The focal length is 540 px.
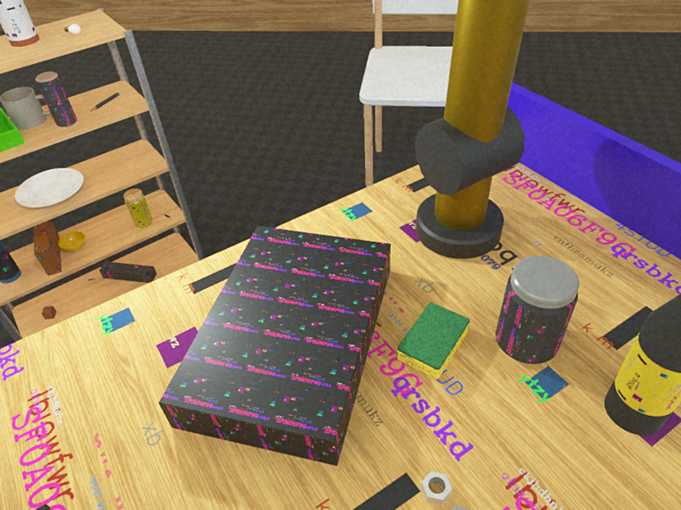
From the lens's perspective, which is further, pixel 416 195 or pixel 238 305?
pixel 416 195

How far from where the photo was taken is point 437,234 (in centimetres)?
76.2

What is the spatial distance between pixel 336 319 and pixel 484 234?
26.2 cm

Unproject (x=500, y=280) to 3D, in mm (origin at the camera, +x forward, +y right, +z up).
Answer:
(739, 219, -34)

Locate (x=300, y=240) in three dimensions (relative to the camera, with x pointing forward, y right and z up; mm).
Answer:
(738, -54, 19)

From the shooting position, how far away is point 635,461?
0.548 metres

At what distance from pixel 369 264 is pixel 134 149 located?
1.274 metres

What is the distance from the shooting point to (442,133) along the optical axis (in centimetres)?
66.3

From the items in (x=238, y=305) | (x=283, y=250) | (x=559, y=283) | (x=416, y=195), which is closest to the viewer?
(x=559, y=283)

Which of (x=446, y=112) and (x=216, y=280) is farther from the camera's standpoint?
(x=216, y=280)

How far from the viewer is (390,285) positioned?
0.743 meters

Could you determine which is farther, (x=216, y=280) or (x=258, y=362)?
(x=216, y=280)

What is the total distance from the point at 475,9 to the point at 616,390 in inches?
16.68

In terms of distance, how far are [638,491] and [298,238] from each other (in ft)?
1.584

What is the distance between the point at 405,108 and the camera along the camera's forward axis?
8.651 feet

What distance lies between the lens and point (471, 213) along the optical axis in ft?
2.441

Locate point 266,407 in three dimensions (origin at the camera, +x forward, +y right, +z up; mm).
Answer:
(555, -77, -158)

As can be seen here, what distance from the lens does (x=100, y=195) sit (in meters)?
1.539

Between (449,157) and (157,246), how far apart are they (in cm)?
154.0

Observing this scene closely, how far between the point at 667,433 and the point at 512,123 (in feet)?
1.291

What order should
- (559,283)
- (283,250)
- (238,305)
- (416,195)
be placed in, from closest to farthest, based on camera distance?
(559,283), (238,305), (283,250), (416,195)

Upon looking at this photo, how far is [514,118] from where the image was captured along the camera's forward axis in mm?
684

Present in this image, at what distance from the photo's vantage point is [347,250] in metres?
0.719
